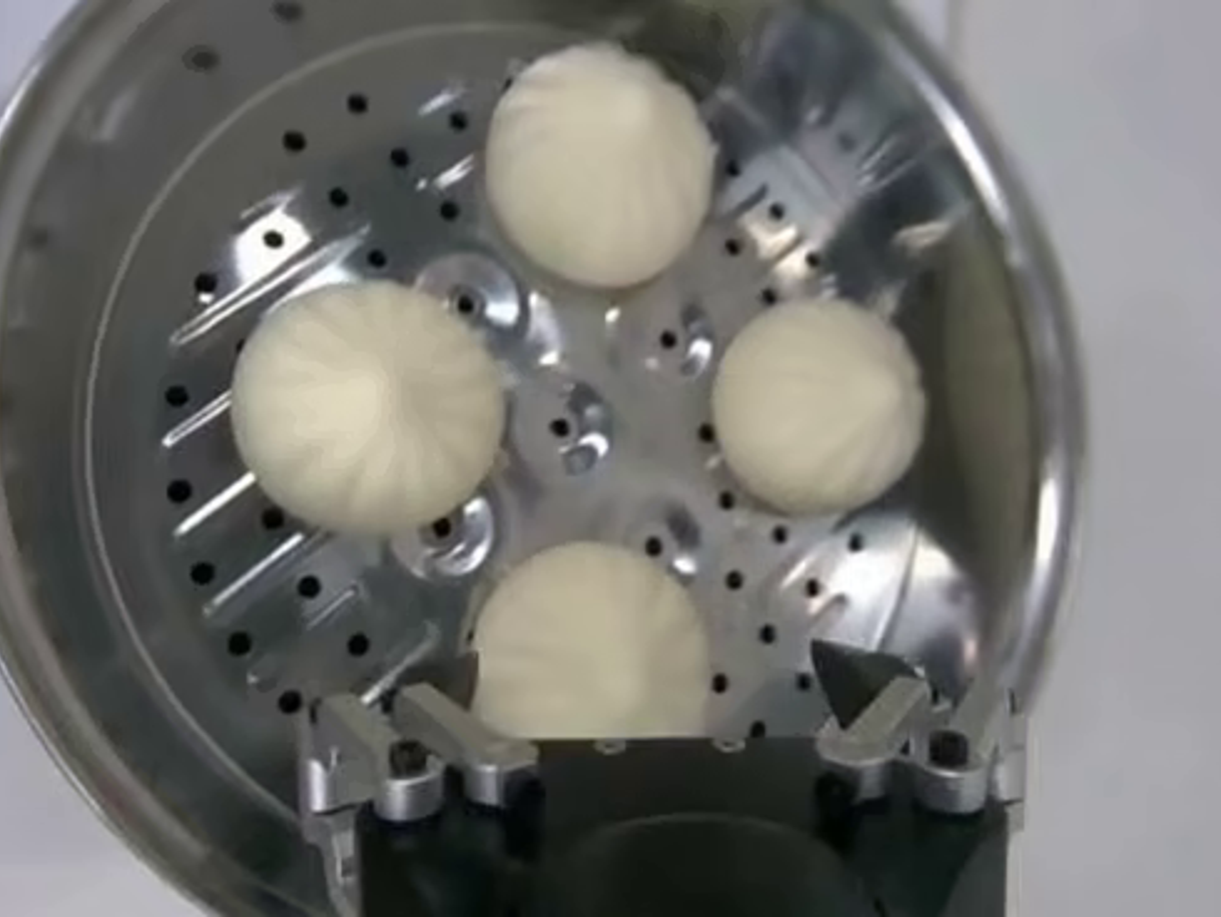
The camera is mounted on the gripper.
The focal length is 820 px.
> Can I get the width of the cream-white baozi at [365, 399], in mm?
69 mm
